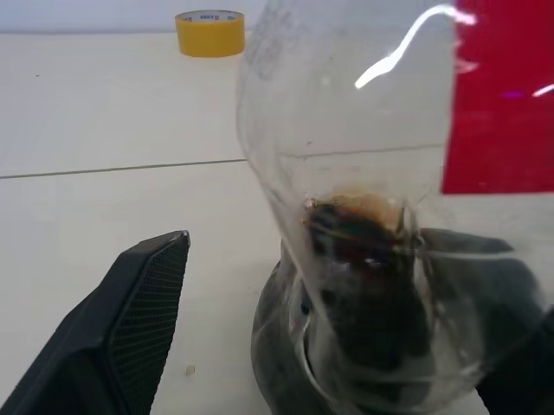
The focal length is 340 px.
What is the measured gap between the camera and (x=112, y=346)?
0.059 m

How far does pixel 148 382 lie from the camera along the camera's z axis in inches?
2.78

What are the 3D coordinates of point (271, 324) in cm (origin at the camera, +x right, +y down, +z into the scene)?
(-0.2, 3.3, 9.7)

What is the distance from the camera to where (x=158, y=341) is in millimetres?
76

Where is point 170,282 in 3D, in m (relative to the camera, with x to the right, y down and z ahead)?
(-0.027, 0.018, 0.085)

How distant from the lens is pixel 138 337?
0.220 feet

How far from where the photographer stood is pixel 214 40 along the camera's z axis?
414mm

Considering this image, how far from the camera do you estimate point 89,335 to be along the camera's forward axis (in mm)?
58

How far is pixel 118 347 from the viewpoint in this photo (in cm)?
6.0

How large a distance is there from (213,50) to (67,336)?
427 millimetres

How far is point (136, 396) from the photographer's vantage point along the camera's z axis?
66 mm

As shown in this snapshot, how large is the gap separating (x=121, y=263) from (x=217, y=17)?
440 mm

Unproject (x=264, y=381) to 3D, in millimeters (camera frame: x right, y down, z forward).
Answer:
(-3, 47, 93)

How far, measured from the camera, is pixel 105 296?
6.5 cm
